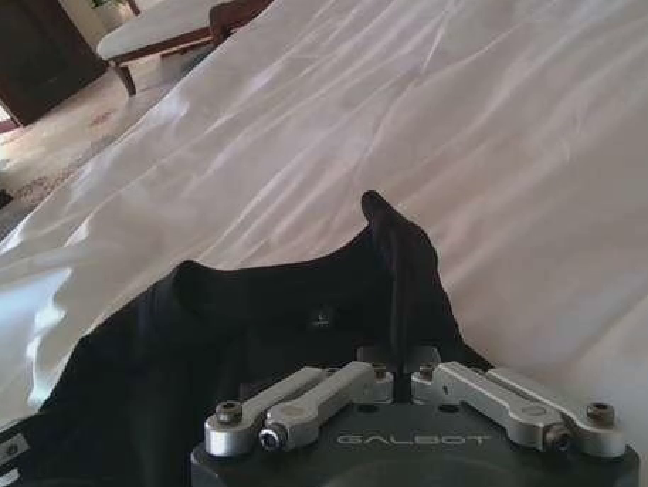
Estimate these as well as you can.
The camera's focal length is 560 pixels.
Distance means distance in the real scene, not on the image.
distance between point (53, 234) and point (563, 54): 54.8 cm
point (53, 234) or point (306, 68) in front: point (53, 234)
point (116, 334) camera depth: 32.6 cm
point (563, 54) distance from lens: 49.2 cm
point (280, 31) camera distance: 97.4 cm
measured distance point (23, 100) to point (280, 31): 413.3 cm
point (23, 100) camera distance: 438.5 cm
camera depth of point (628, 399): 24.1 cm
